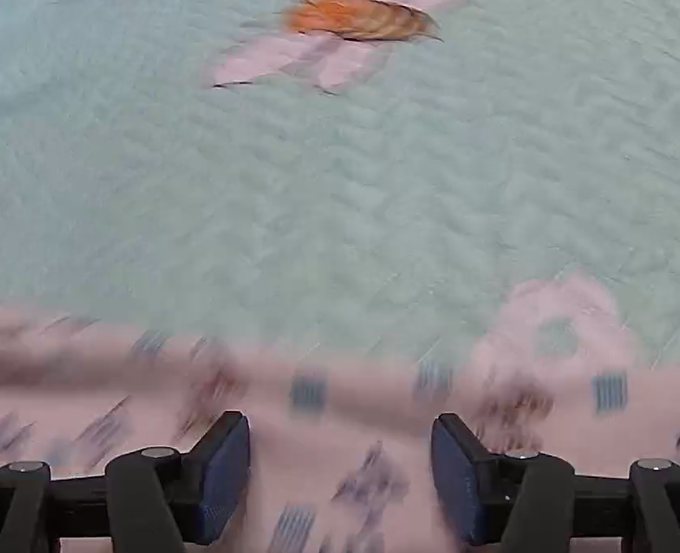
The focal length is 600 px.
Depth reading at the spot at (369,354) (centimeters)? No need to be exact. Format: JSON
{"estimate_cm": 18}
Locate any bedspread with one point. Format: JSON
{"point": [425, 199]}
